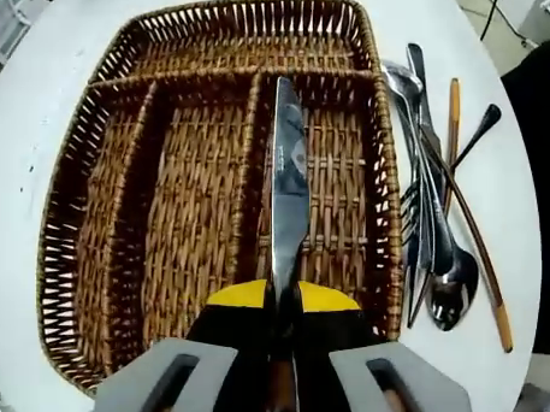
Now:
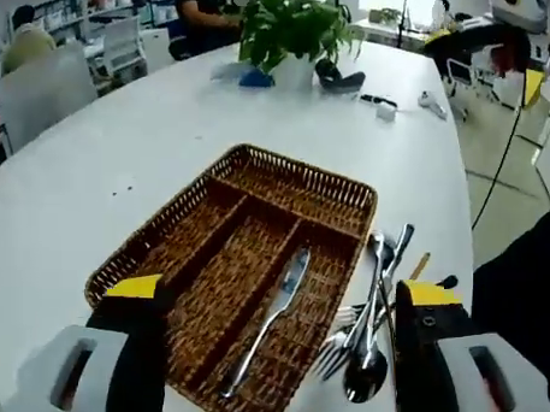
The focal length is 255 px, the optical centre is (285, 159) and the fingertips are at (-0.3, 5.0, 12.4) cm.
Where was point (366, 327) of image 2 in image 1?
[435, 222]
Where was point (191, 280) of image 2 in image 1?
[141, 262]
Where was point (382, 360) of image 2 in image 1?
[469, 264]
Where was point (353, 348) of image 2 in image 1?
[430, 268]
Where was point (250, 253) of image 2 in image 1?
[202, 170]
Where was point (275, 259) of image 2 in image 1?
[245, 161]
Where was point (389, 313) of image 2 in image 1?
[452, 182]
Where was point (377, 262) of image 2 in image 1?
[403, 104]
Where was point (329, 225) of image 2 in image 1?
[304, 69]
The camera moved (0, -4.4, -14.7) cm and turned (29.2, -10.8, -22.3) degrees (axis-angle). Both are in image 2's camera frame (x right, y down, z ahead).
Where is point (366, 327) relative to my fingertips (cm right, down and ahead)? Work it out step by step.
In image 1: (435, 222)
Lens distortion: too large to triangulate
Depth ≈ 23.2 cm
Right of the camera ≈ 9.1 cm
Down from the camera ≈ 18.9 cm
Offset = (right, down, depth) - fingertips = (9.1, 18.9, 23.2) - (-0.3, 5.0, 12.4) = (9.4, 13.9, 10.8) cm
Between the fingers? no
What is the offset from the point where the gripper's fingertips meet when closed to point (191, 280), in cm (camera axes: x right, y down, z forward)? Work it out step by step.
In image 1: (141, 262)
Lens distortion: too large to triangulate
Depth ≈ 27.9 cm
Right of the camera ≈ -11.8 cm
Down from the camera ≈ 15.1 cm
Offset = (right, down, depth) - fingertips = (-11.8, 15.1, 27.9) - (-0.3, 5.0, 12.4) = (-11.5, 10.1, 15.5) cm
Between the fingers? no
